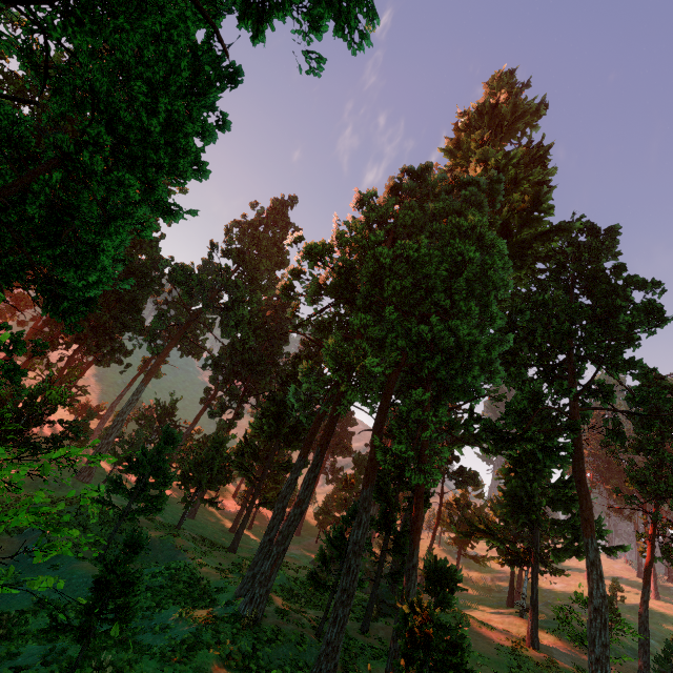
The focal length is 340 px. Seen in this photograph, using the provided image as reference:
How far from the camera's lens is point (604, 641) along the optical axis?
17281 mm

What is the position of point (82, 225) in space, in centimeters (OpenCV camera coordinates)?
(-967, -422, 1281)

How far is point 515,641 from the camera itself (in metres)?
25.3

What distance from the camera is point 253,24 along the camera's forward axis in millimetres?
11383

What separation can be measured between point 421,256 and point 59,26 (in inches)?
669

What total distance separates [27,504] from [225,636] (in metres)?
11.5

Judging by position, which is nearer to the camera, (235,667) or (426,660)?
(426,660)

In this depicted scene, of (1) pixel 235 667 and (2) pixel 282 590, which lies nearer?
(1) pixel 235 667

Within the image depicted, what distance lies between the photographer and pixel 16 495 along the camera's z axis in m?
27.1

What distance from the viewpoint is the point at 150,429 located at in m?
48.2

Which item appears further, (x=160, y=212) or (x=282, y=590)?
(x=282, y=590)

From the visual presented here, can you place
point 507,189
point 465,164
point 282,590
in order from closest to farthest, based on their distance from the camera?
point 282,590 → point 507,189 → point 465,164

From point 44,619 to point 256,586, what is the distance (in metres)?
9.37

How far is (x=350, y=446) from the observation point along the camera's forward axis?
2234 inches

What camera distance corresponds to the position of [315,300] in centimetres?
2147

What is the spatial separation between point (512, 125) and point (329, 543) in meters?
49.9

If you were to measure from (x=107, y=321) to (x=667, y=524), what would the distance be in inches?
2395

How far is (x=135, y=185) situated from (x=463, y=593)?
198 ft

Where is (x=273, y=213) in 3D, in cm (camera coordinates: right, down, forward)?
(-897, -1755, 4822)

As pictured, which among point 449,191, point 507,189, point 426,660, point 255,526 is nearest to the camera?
point 426,660

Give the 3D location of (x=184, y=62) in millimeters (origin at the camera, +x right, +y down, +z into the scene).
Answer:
(-6502, -11721, 14398)

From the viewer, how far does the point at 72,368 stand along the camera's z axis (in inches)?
1619

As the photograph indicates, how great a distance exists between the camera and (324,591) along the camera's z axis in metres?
16.2
